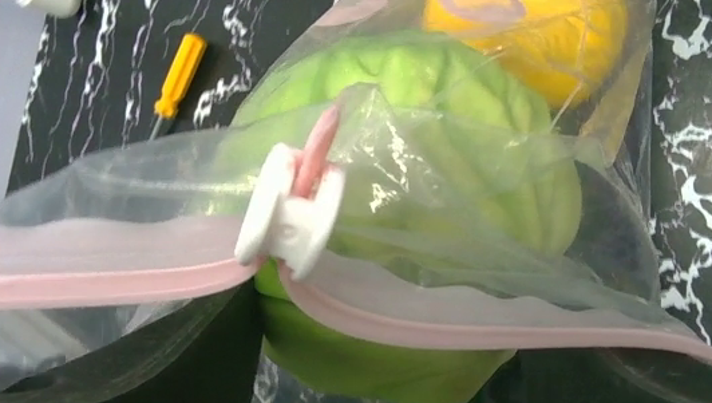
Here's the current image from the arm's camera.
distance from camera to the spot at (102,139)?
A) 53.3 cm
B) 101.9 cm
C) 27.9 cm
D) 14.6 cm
A
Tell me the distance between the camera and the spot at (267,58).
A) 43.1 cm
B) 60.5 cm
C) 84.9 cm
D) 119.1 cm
A
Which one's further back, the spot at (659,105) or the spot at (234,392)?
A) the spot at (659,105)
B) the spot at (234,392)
A
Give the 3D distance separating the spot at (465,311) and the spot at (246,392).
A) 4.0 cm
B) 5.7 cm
B
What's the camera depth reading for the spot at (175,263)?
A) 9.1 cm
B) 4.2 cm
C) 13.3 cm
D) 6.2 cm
A
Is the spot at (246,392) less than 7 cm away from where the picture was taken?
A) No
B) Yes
A
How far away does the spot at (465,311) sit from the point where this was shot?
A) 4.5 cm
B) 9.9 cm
B
